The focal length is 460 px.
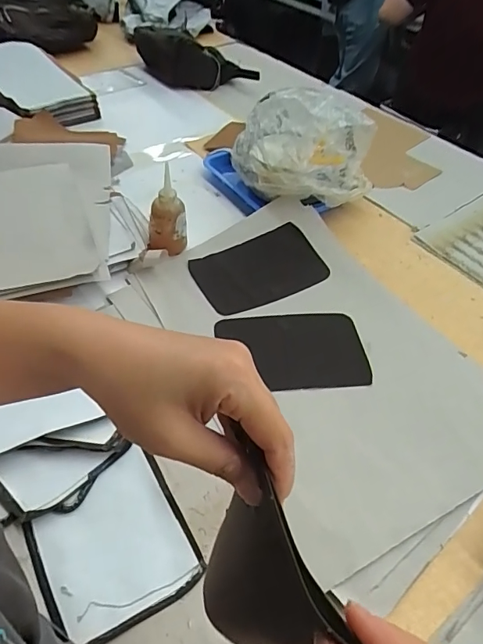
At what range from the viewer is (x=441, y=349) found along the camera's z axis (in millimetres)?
702

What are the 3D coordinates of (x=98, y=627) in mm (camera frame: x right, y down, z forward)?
(-139, 297, 446)

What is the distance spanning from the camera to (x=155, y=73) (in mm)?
1140

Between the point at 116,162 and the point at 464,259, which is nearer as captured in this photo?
the point at 464,259

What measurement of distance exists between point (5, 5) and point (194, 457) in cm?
143.7

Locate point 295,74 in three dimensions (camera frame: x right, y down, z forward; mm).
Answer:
(139, -642, 1189)

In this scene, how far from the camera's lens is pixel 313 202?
0.895 metres

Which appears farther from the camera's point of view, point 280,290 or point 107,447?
point 280,290

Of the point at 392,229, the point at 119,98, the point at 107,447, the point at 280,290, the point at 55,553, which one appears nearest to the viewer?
the point at 55,553

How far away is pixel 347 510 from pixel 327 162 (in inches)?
22.43

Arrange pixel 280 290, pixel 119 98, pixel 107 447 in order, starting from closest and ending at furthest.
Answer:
pixel 107 447 < pixel 280 290 < pixel 119 98

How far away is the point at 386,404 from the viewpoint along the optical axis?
0.639 m

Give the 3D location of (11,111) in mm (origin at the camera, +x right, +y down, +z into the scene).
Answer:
(-497, -455, 991)

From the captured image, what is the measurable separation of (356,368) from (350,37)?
56.41 inches

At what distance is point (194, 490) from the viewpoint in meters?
0.551

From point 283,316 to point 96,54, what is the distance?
99.8 cm

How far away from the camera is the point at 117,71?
118.8 cm

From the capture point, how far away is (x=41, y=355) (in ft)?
0.771

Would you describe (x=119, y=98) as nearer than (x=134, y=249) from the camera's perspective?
No

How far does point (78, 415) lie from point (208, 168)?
1.933 feet

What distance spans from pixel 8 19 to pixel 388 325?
1.288 m

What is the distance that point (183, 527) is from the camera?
1.693ft

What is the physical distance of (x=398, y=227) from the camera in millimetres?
871
